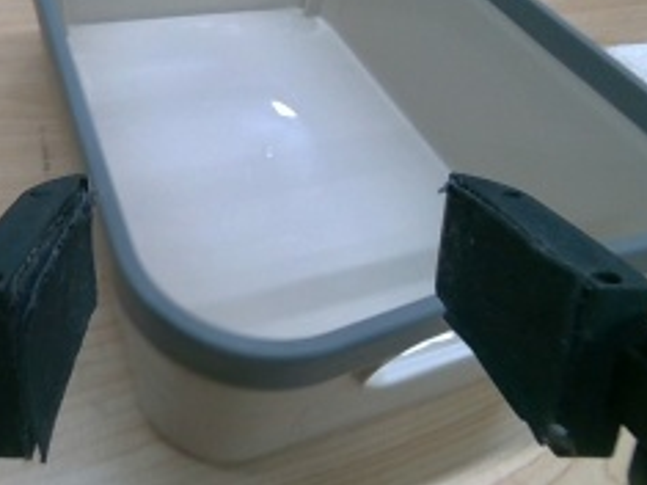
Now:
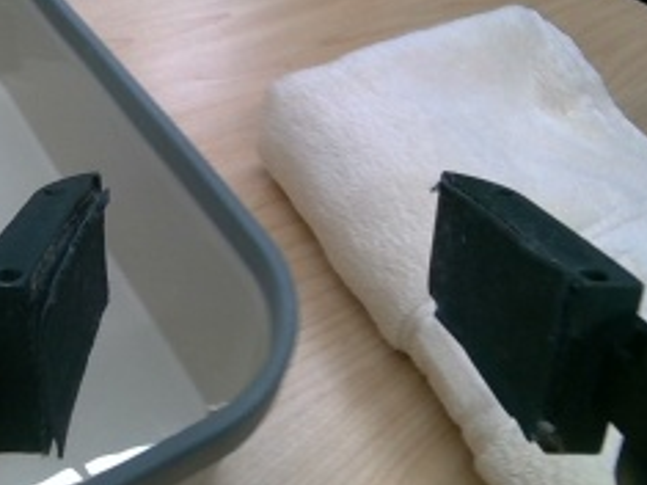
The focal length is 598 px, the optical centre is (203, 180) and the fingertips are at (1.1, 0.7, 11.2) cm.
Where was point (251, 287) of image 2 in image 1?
out of view
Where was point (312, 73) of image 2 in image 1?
[635, 47]
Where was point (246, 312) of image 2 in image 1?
out of view
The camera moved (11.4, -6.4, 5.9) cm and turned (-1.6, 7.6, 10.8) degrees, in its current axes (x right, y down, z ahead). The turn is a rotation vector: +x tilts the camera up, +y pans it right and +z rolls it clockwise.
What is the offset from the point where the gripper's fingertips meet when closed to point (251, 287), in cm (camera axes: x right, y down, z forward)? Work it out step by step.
Same point in image 1: out of view, so can't triangulate
Estimated depth ~ 15.6 cm
Right of the camera = (x - centre x) * depth / focal length = (251 - 203) * 15.6 / 598 = 1.3 cm
Down from the camera = (y - centre y) * depth / focal length = (287 - 180) * 15.6 / 598 = 2.8 cm
From the fingertips = (right, down, depth) - fingertips = (1.3, 2.8, 15.6) - (1.1, 0.7, 11.2) = (0.2, 2.1, 4.4) cm
Between the fingers? no
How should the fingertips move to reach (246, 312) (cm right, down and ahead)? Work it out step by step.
Same point in image 1: out of view, so can't triangulate
Estimated depth ~ 16.0 cm
Right of the camera = (x - centre x) * depth / focal length = (246 - 203) * 16.0 / 598 = 1.2 cm
Down from the camera = (y - centre y) * depth / focal length = (312 - 180) * 16.0 / 598 = 3.5 cm
From the fingertips = (right, down, depth) - fingertips = (1.2, 3.5, 16.0) - (1.1, 0.7, 11.2) = (0.1, 2.8, 4.8) cm
Between the fingers? no
